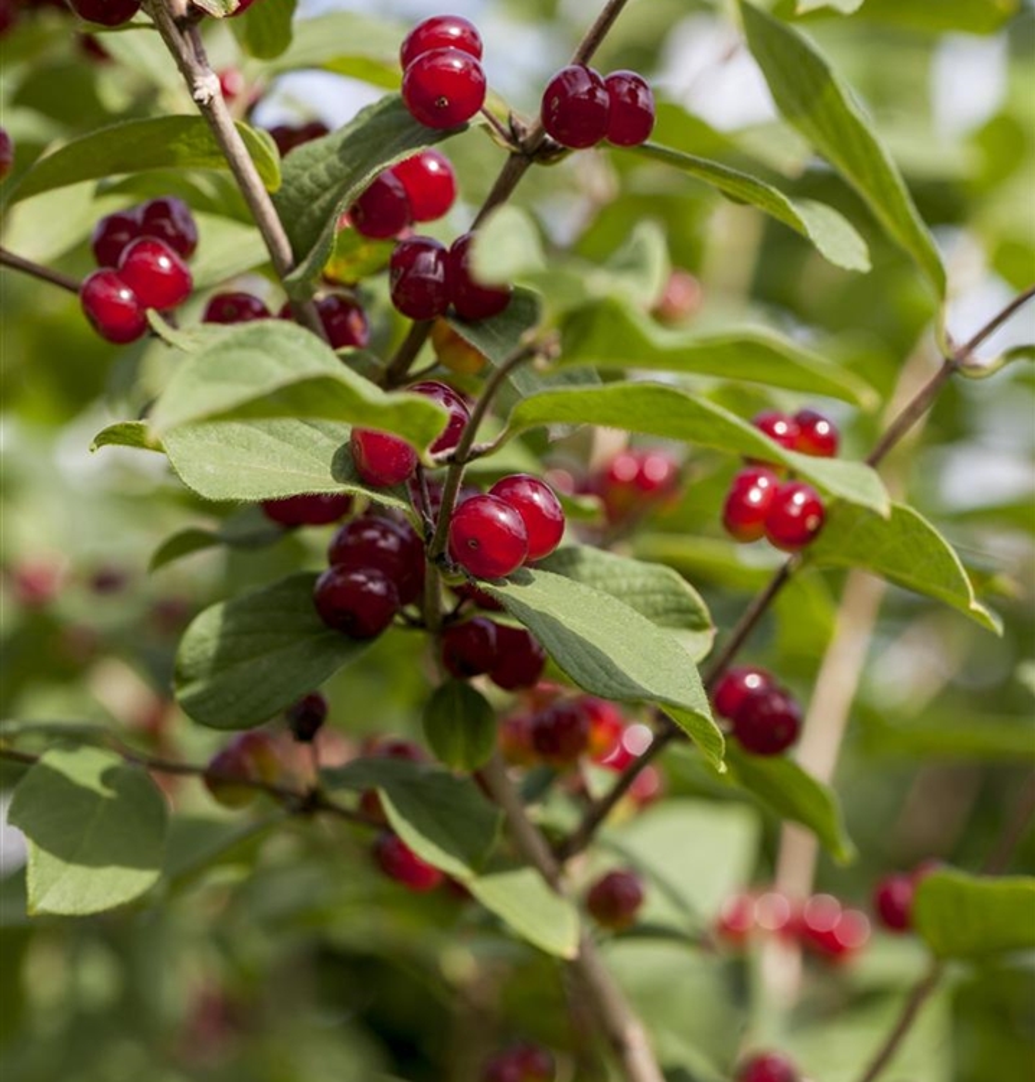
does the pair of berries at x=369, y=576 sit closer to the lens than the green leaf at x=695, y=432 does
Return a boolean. False
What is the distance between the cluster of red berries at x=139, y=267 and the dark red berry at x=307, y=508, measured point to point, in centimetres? 3.1 centimetres
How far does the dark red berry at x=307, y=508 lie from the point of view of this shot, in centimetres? 25.7 centimetres
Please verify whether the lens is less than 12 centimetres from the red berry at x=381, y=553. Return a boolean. False
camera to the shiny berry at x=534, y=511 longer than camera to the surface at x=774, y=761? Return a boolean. False
